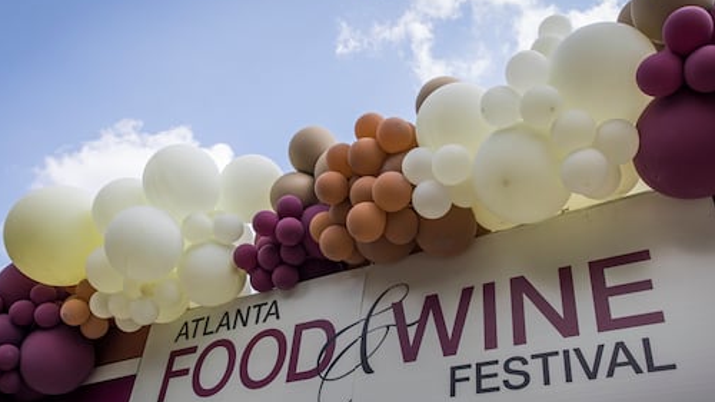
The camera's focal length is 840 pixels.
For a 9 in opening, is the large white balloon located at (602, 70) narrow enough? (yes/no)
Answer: No
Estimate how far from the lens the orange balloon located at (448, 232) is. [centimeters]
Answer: 347.8 cm
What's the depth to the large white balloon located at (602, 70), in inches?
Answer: 117.1 in
